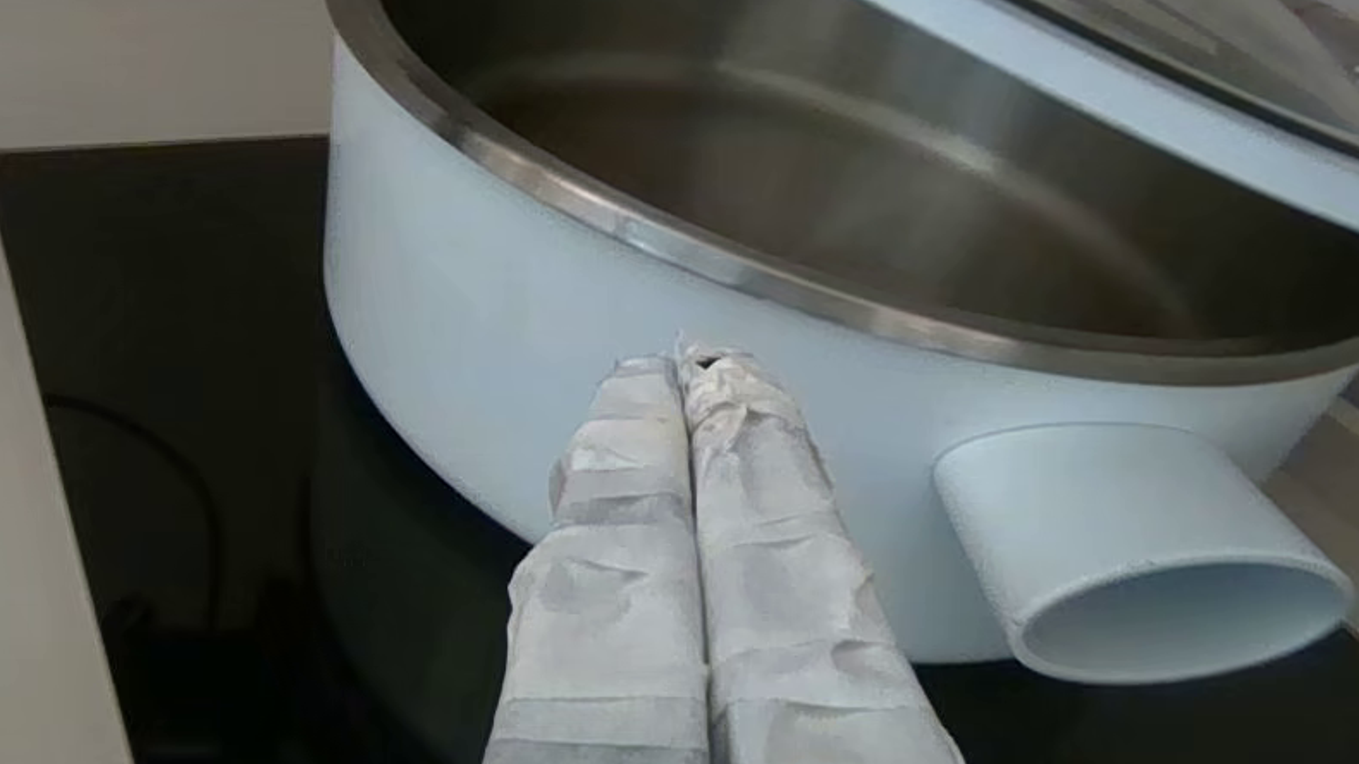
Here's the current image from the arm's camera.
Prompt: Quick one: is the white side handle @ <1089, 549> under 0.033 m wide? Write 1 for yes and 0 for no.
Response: 0

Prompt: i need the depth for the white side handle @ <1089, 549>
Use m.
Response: ~0.208 m

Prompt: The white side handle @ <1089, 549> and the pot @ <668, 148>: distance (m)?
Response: ~0.297 m

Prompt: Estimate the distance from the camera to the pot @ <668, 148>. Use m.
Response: ~0.461 m

